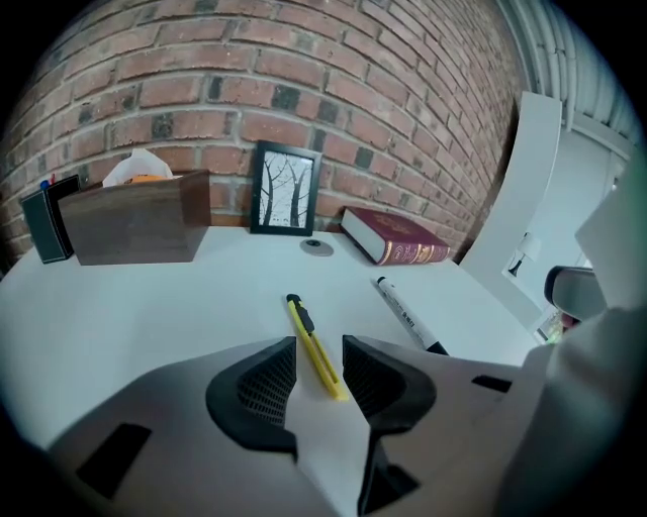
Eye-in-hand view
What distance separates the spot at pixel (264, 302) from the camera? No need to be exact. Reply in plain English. The estimated depth of the spot at pixel (264, 302) from the camera is 14 cm.
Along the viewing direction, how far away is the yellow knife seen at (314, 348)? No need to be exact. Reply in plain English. From the viewpoint of this photo, the yellow knife seen at (314, 348) is 11 cm away.
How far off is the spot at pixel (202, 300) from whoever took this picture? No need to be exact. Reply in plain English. The camera sees the spot at pixel (202, 300) at a depth of 12 cm.
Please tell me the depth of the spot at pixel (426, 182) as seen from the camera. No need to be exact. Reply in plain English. The range from the camera to the spot at pixel (426, 182) is 38 cm.
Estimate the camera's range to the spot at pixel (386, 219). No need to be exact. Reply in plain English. The picture puts the spot at pixel (386, 219) at a depth of 31 cm.
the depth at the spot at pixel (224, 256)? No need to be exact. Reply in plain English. The z-distance from the camera to the spot at pixel (224, 256) is 18 cm.
